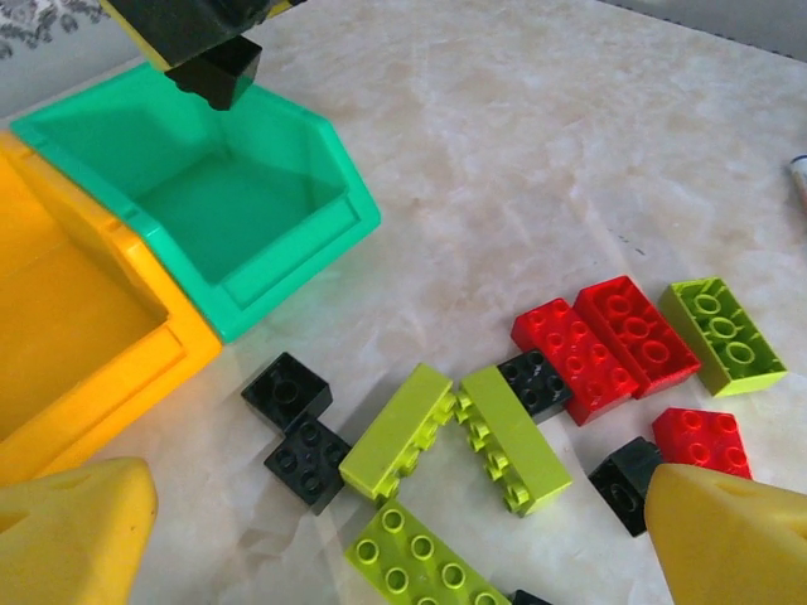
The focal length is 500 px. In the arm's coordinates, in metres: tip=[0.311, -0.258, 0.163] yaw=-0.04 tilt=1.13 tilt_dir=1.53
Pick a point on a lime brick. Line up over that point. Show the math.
Lime brick: pixel (522, 463)
Going straight down, the gripper lands at: (395, 594)
Offset right in the picture ≈ 0.054 m
Offset up in the picture ≈ 0.049 m
Picture right, in the arm's axes = (cos(yaw), sin(yaw)) = (cos(-0.04), sin(-0.04)) = (0.999, -0.040)
Picture up, in the arm's axes = (-sin(yaw), cos(yaw)) = (0.040, 0.999)
Move = offset right · picture right + offset up · picture up = 0.054 · (0.999, -0.040) + 0.049 · (0.040, 0.999) = (0.056, 0.047) m
Target = tip + move = (0.311, -0.258) + (0.056, 0.047) = (0.367, -0.211) m
Distance to move = √(0.056² + 0.047²) = 0.073 m
Lined up before the move (within 0.02 m)? 0.073 ≥ 0.02, so no
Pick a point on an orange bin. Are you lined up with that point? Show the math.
Orange bin: pixel (102, 334)
Going straight down, the gripper lands at: (395, 594)
Offset right in the picture ≈ -0.173 m
Offset up in the picture ≈ 0.132 m
Picture right, in the arm's axes = (cos(yaw), sin(yaw)) = (cos(-0.04), sin(-0.04)) = (0.999, -0.040)
Picture up, in the arm's axes = (-sin(yaw), cos(yaw)) = (0.040, 0.999)
Move = offset right · picture right + offset up · picture up = -0.173 · (0.999, -0.040) + 0.132 · (0.040, 0.999) = (-0.168, 0.139) m
Target = tip + move = (0.311, -0.258) + (-0.168, 0.139) = (0.143, -0.119) m
Distance to move = √((-0.168)² + 0.139²) = 0.218 m
Lined up (within 0.02 m)? 0.218 ≥ 0.02, so no
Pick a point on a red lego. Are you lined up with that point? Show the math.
Red lego: pixel (550, 328)
Going straight down, the gripper lands at: (395, 594)
Offset right in the picture ≈ 0.081 m
Offset up in the picture ≈ 0.126 m
Picture right, in the arm's axes = (cos(yaw), sin(yaw)) = (cos(-0.04), sin(-0.04)) = (0.999, -0.040)
Picture up, in the arm's axes = (-sin(yaw), cos(yaw)) = (0.040, 0.999)
Move = offset right · picture right + offset up · picture up = 0.081 · (0.999, -0.040) + 0.126 · (0.040, 0.999) = (0.086, 0.123) m
Target = tip + move = (0.311, -0.258) + (0.086, 0.123) = (0.397, -0.135) m
Distance to move = √(0.086² + 0.123²) = 0.150 m
Lined up (within 0.02 m)? 0.150 ≥ 0.02, so no
